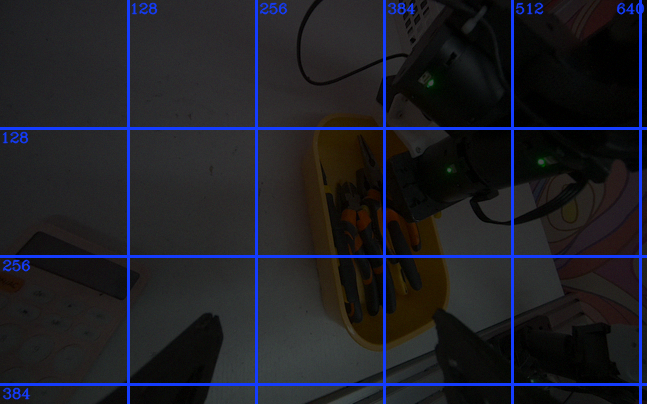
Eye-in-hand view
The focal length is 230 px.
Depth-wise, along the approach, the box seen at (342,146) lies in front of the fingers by 26.5 cm.
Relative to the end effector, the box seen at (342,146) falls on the right.
